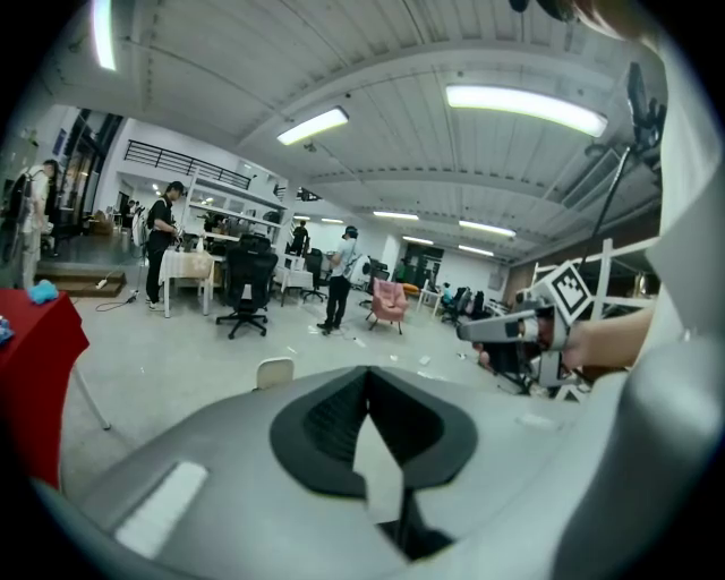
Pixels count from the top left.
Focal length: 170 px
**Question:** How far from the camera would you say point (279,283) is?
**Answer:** 290 centimetres from the camera.

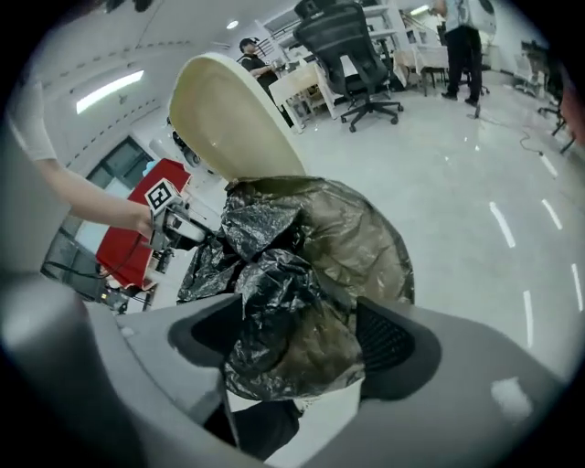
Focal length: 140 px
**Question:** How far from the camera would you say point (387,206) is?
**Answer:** 55 centimetres from the camera.

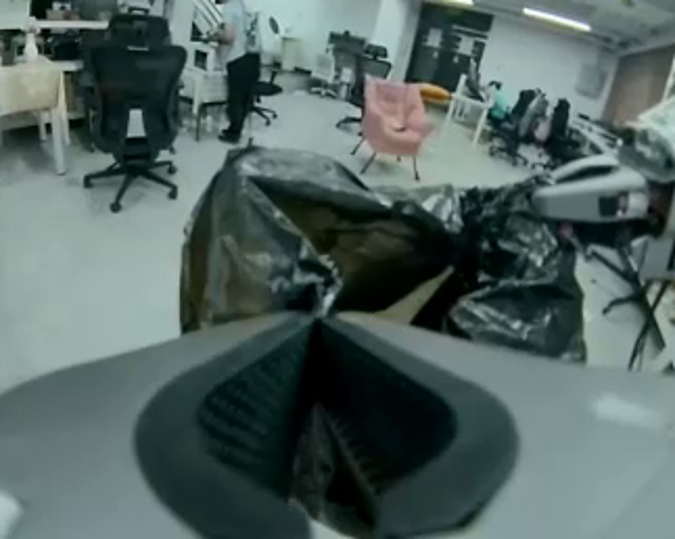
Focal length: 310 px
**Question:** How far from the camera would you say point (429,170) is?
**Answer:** 340 centimetres from the camera.

